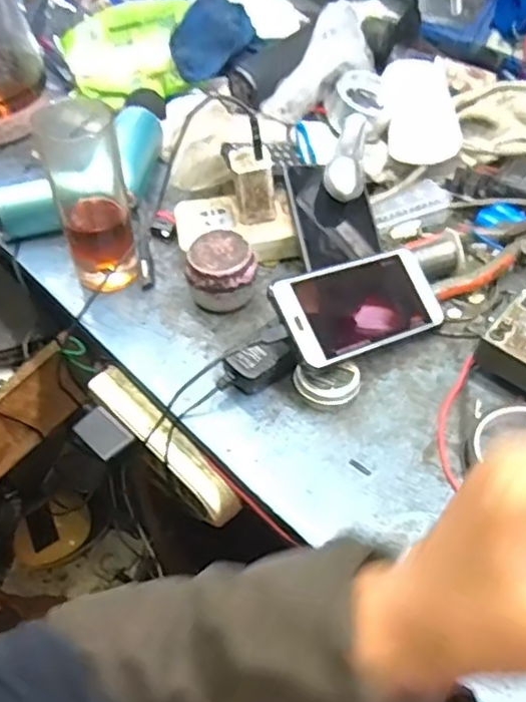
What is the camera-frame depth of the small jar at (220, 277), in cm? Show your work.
Edge pixels: (221, 229), (220, 314)
Actual size parallel to the image plane: about 7.6 cm
Apparent size = sqrt((221 - 220)^2 + (314 - 229)^2) = 85 px
Focal length: about 640 px
Distance = focal length * actual size / apparent size = 640 * 7.6 / 85 = 57.2 cm
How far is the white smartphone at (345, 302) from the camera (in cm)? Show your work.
Edge pixels: (286, 331), (426, 280)
Actual size parallel to the image plane: about 12.2 cm
Apparent size = sqrt((426 - 286)^2 + (331 - 280)^2) = 149 px
Distance = focal length * actual size / apparent size = 640 * 12.2 / 149 = 52.4 cm
